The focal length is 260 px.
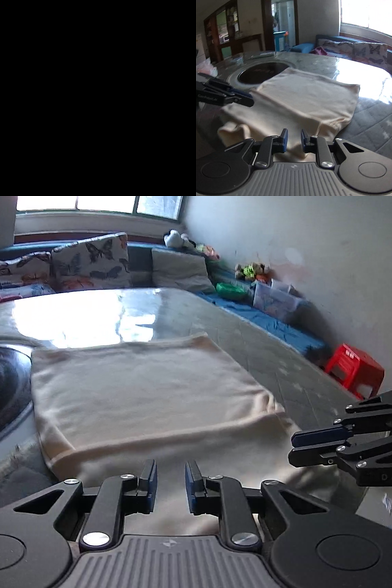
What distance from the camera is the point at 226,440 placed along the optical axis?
23.3 centimetres

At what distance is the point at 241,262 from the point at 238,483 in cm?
273.2

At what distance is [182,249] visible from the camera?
88.44 inches

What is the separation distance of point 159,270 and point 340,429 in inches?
86.96

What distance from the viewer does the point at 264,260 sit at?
2.207m

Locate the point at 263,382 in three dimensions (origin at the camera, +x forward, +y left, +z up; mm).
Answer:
(384, -105, 15)

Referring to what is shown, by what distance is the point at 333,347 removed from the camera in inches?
76.24

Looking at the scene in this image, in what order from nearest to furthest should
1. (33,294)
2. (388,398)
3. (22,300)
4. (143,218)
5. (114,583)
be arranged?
(114,583) → (388,398) → (22,300) → (33,294) → (143,218)

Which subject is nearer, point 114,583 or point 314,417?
point 114,583

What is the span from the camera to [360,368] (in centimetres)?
128.2

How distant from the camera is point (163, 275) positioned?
2082mm

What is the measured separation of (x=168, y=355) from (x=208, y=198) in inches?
120.65

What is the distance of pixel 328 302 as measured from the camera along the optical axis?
186.6 cm

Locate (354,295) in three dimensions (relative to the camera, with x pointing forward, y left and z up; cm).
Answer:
(166.7, -130.8, 78.8)

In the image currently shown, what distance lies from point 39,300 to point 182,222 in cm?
309.0

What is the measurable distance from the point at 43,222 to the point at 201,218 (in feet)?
5.925

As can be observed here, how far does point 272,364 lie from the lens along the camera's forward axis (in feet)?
1.482

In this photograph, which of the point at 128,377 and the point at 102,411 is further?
the point at 128,377

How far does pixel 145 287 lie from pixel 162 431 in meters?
2.117

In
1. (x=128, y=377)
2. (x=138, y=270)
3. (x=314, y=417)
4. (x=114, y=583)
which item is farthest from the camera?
(x=138, y=270)

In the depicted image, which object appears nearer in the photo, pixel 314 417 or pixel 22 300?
pixel 314 417

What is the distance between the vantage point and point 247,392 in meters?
0.334

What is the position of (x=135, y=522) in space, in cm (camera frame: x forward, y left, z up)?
(14.9, 3.8, -8.7)
